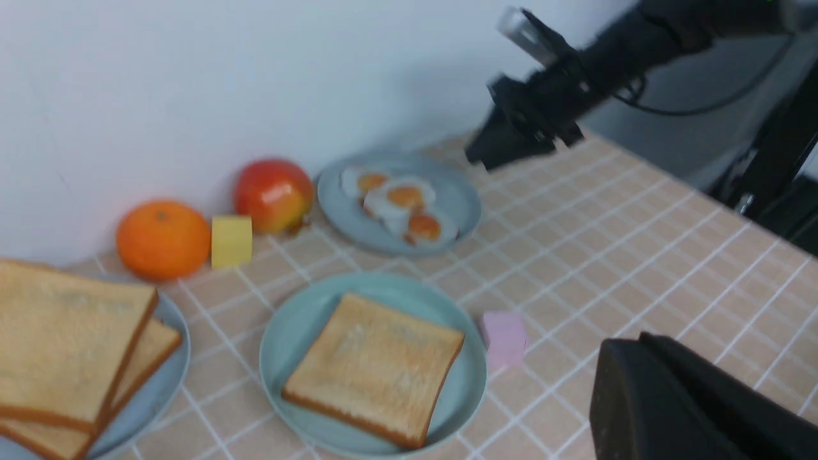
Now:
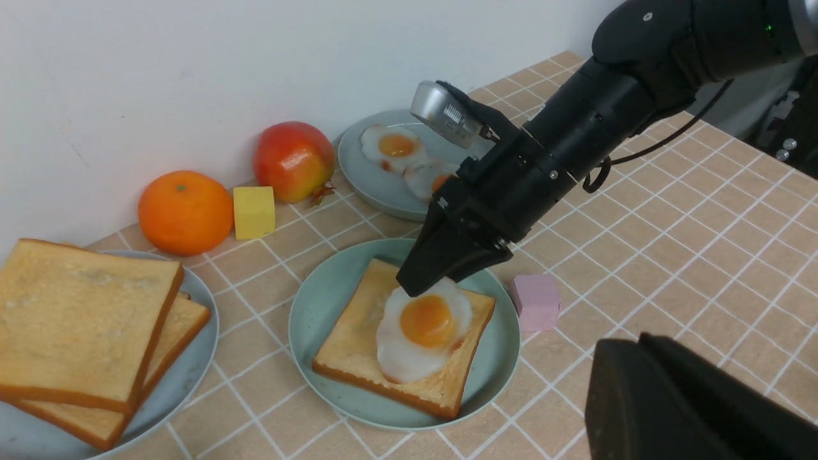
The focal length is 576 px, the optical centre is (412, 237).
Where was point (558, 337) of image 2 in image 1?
[524, 373]
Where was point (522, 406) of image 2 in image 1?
[487, 439]
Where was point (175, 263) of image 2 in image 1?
[150, 288]
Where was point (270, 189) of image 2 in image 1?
[248, 219]
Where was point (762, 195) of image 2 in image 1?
[720, 247]
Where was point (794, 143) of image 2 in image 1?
[751, 197]
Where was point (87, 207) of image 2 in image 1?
[65, 230]
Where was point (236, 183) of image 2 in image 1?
[215, 213]
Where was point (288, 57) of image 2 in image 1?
[273, 95]
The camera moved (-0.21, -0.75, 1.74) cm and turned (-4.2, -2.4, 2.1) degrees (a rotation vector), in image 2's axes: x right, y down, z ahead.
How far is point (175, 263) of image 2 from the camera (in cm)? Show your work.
In image 1: (150, 288)
Lens distortion: small
Without the rotation = (150, 288) rotated by (4.2, 2.4, -2.1) degrees = (181, 254)
Shift in y = 254 - 263 = -9 px, too small to triangulate
Depth by eye ≈ 44.3 cm
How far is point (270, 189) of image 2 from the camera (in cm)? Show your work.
In image 1: (248, 219)
Lens distortion: small
Without the rotation = (248, 219) rotated by (4.2, 2.4, -2.1) degrees = (272, 183)
Shift in y = 183 - 189 = -6 px, too small to triangulate
Depth by eye ≈ 54.5 cm
